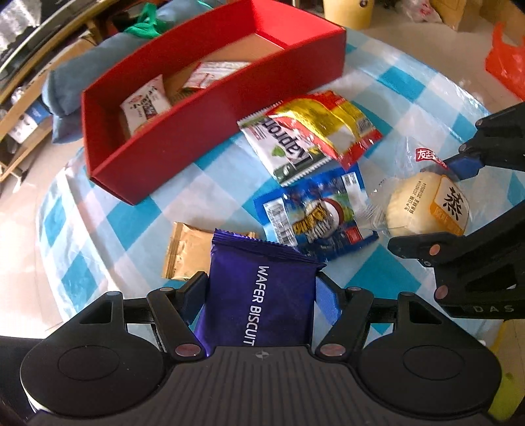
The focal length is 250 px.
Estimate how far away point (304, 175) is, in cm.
20.5
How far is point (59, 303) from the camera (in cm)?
21.6
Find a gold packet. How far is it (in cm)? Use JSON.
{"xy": [190, 244], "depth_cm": 20.1}
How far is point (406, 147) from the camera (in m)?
0.15
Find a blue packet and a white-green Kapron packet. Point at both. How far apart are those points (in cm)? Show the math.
Blue packet: pixel (310, 215), depth ≈ 18.7 cm
White-green Kapron packet: pixel (287, 154), depth ≈ 20.5 cm
Gap across the image ≈ 5.5 cm
Depth gap = 20.5 - 18.7 = 1.8 cm
Distance = √(gap across the image² + depth gap²) = √(5.5² + 1.8²) = 5.8 cm
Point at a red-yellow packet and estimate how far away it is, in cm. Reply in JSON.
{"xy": [323, 117], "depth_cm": 19.3}
